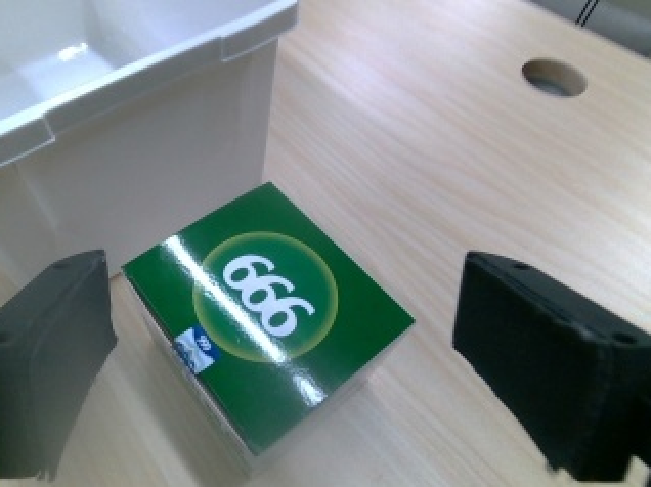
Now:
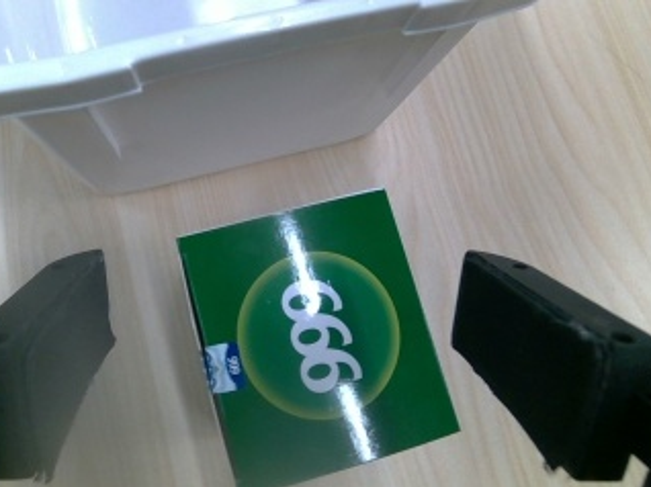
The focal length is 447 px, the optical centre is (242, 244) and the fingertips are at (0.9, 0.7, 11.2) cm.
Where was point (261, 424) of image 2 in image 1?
[246, 382]
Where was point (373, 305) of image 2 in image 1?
[300, 257]
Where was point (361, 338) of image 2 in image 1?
[300, 283]
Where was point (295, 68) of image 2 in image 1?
[165, 114]
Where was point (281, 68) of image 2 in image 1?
[154, 115]
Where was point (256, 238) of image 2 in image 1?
[186, 242]
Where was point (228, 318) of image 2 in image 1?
[184, 307]
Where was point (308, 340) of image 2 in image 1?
[258, 299]
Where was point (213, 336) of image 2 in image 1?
[178, 327]
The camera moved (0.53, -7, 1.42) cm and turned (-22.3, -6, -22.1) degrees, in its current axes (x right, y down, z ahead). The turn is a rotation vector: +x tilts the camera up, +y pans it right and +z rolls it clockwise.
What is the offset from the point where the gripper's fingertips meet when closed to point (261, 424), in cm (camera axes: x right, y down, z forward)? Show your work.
Match in image 1: (246, 382)
Lens distortion: small
With the camera's turn undone = (246, 382) rotated by (22.3, 6, 22.1) degrees = (274, 209)
Shift in y = 209 - 424 = -215 px
Pixels from centre = 209 - 244 = -35 px
Depth = (focal length * move down - pixels from centre * move ahead) / shift = (447 * (-7) - (-35) * 1.42) / (-215) = (-3129 - (-49.7)) / (-215) = -3079.3 / (-215) = 14.3 cm
Right of the camera = (x - centre x) * depth / focal length = (261 - 242) * 14.3 / 447 = 0.6 cm
Down from the camera = (y - centre y) * depth / focal length = (424 - 244) * 14.3 / 447 = 5.8 cm
From the fingertips = (right, down, depth) - fingertips = (0.6, 5.8, 14.3) - (0.9, 0.7, 11.2) = (-0.3, 5.1, 3.1) cm
Between the fingers? no
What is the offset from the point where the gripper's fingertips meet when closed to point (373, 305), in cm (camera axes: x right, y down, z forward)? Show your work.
Match in image 1: (300, 257)
Lens distortion: small
With the camera's turn undone = (300, 257) rotated by (22.3, 6, 22.1) degrees = (378, 112)
Shift in y = 112 - 305 = -193 px
Pixels from centre = 112 - 244 = -132 px
Depth = (focal length * move down - pixels from centre * move ahead) / shift = (447 * (-7) - (-132) * 1.42) / (-193) = (-3129 - (-187.44)) / (-193) = -2941.56 / (-193) = 15.2 cm
Right of the camera = (x - centre x) * depth / focal length = (373 - 242) * 15.2 / 447 = 4.5 cm
Down from the camera = (y - centre y) * depth / focal length = (305 - 244) * 15.2 / 447 = 2.1 cm
From the fingertips = (right, down, depth) - fingertips = (4.5, 2.1, 15.2) - (0.9, 0.7, 11.2) = (3.6, 1.4, 4.0) cm
Between the fingers? no
